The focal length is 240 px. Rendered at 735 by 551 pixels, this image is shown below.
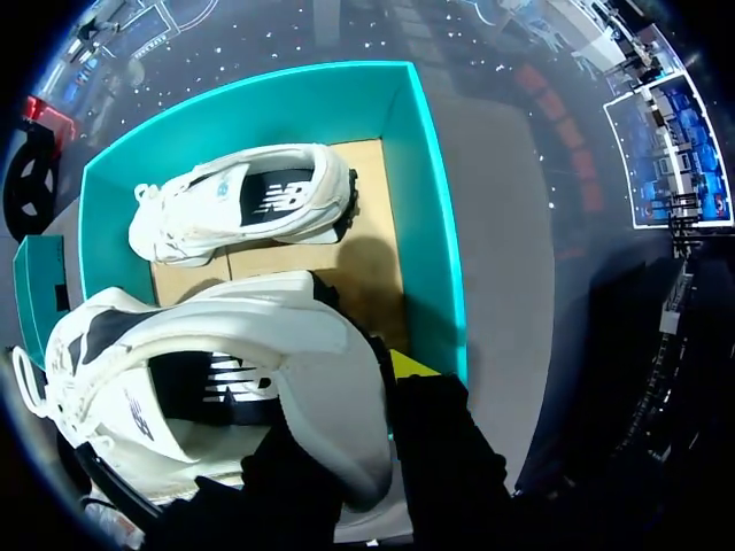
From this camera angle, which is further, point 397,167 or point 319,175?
point 397,167

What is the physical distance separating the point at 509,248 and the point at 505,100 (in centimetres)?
27.4

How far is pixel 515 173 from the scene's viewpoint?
0.322 meters

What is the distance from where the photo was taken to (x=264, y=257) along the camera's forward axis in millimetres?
270

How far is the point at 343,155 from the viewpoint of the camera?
0.907 feet

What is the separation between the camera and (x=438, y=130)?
11.82 inches

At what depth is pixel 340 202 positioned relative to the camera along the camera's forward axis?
0.638 feet

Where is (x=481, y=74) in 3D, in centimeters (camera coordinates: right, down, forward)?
(19.7, -34.5, 30.7)

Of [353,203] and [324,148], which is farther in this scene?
[353,203]

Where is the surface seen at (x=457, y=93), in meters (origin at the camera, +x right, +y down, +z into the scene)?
(0.135, -0.273, 0.302)

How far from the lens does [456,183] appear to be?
1.005 feet

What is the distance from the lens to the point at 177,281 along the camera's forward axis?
0.828 feet

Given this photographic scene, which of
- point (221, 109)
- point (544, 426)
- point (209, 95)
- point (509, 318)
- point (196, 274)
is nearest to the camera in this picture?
point (209, 95)

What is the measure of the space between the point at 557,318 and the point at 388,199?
0.374 metres

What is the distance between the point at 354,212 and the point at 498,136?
0.888ft

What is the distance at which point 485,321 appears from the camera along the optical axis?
0.320 m

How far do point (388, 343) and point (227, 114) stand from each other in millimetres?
307

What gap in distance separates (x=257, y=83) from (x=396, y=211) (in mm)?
196

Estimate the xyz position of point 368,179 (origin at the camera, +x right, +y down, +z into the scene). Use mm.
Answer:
(-6, -102, 282)

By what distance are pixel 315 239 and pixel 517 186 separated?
313mm

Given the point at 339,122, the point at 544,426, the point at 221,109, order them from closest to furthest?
the point at 221,109, the point at 339,122, the point at 544,426

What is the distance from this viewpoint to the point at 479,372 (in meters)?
0.324
